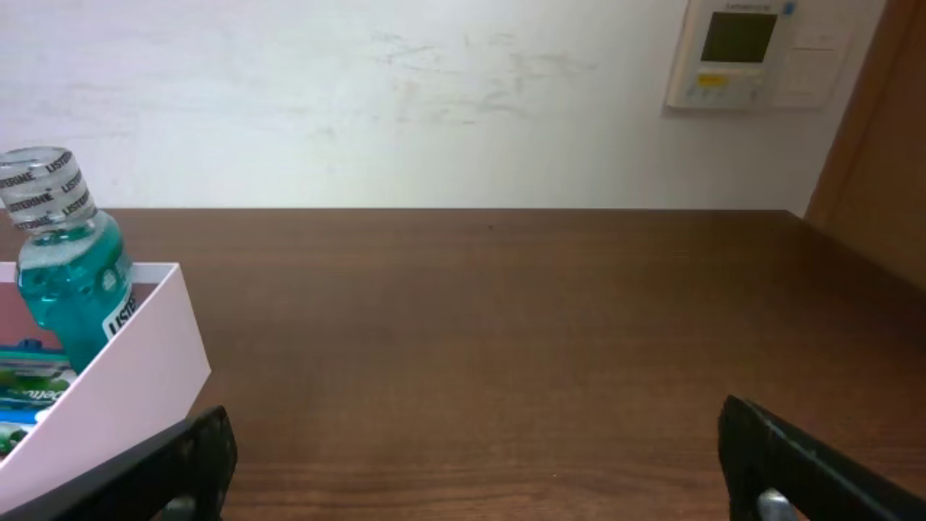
Is the mouthwash bottle positioned less than 5 inches from the arm's fingertips? Write 1 for yes and 0 for no. 0
